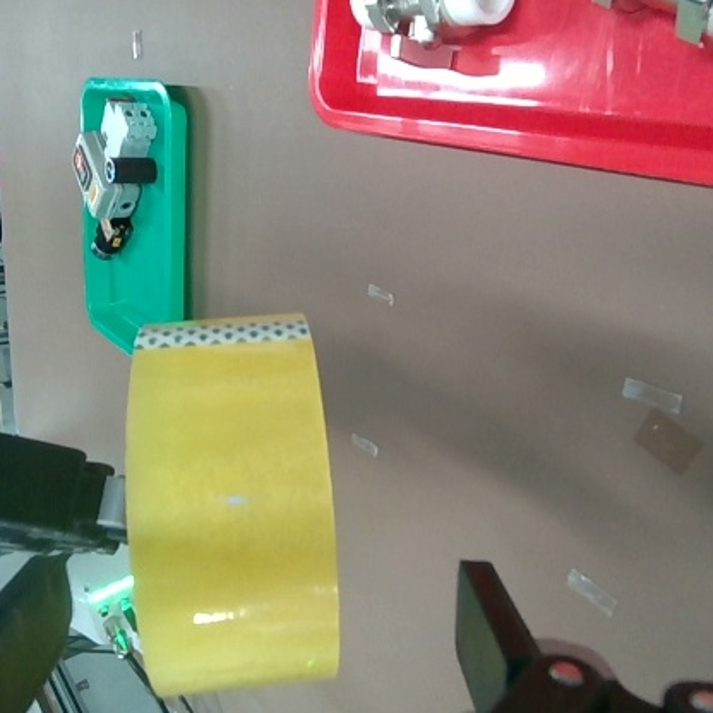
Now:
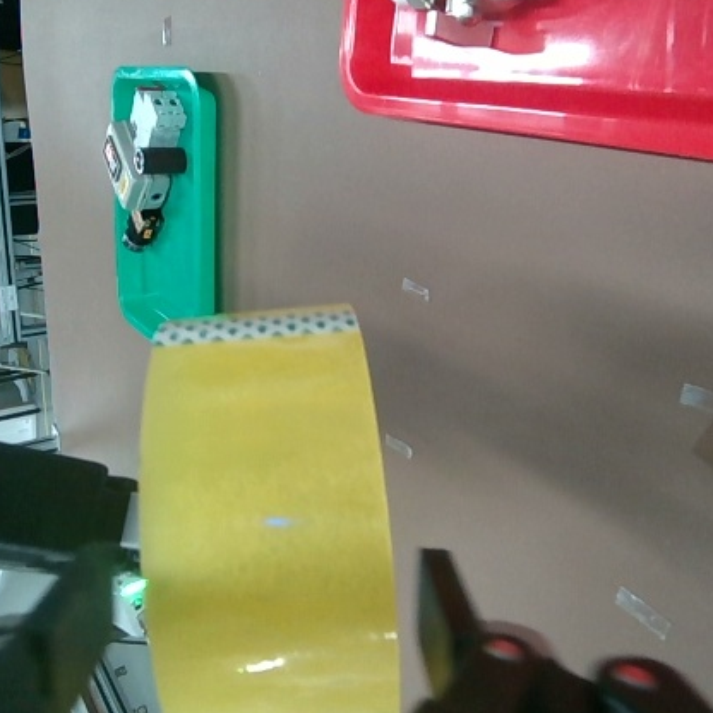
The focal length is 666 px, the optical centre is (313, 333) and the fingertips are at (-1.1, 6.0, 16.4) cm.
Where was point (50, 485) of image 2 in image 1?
[36, 469]
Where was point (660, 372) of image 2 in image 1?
[604, 368]
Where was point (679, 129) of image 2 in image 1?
[620, 148]
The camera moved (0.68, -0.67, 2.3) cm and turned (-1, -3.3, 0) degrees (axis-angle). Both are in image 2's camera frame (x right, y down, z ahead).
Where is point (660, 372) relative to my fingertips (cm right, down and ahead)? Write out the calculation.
Match in image 1: (604, 368)
Lens distortion: small
With the camera's turn undone = (604, 368) rotated by (1, 3.3, 0) degrees = (651, 357)
Shift in y = 357 - 372 = -15 px
Pixels from centre = 357 - 333 = 24 px
Depth = (focal length × move down - pixels from centre × move ahead) / shift = (666 × (-0.67) - 24 × 2.3) / (-15) = (-446.22 - 55.2) / (-15) = -501.42 / (-15) = 33.4 cm
Right of the camera ≈ 17.6 cm
Down from the camera ≈ 2.0 cm
From the fingertips = (right, down, depth) - fingertips = (17.6, 2.0, 33.4) - (-1.1, 6.0, 16.4) = (18.7, -4.0, 17.0) cm
Is that point where the fingertips would close? no
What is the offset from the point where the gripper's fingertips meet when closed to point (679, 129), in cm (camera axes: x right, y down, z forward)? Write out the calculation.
Match in image 1: (620, 148)
Lens distortion: small
With the camera's turn undone = (620, 148) rotated by (1, 3.3, 0) degrees = (670, 130)
Shift in x = 670 - 679 = -9 px, too small to triangulate
Estimated depth ≈ 29.2 cm
Right of the camera ≈ 16.3 cm
Down from the camera ≈ -9.1 cm
From the fingertips = (right, down, depth) - fingertips = (16.3, -9.1, 29.2) - (-1.1, 6.0, 16.4) = (17.4, -15.1, 12.8) cm
Is that point where the fingertips would close? no
